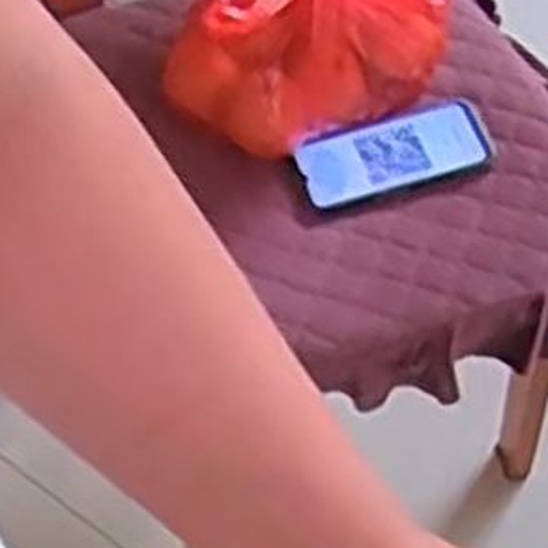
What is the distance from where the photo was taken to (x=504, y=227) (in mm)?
1050

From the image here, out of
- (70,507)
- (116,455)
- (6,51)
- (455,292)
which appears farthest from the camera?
(70,507)

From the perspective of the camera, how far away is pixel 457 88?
1.130 meters

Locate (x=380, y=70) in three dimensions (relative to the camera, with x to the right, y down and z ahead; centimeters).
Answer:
(9.0, -17.1, 109.9)

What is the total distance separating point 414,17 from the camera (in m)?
1.082

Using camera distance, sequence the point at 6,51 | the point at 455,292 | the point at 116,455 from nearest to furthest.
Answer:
the point at 6,51, the point at 116,455, the point at 455,292

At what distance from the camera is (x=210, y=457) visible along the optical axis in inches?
15.87

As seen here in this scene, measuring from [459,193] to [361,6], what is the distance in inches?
6.68

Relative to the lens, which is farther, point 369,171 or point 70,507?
point 70,507

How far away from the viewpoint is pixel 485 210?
1052 millimetres

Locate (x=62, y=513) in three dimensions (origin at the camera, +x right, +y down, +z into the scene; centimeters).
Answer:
(-22.2, 25.2, 137.6)

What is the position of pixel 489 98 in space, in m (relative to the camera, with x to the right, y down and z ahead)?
(0.187, -0.152, 1.122)

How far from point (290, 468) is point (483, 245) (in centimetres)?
65.9

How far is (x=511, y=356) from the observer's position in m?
1.043

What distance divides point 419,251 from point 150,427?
65.6 cm

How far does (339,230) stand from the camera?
3.480 ft

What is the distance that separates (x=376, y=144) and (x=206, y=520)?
71.2cm

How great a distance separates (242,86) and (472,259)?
237 millimetres

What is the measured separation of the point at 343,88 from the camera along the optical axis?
1.113 metres

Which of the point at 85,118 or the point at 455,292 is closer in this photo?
the point at 85,118

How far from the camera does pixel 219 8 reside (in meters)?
0.976

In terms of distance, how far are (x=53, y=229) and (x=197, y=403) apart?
6.8cm

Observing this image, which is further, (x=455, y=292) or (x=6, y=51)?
(x=455, y=292)
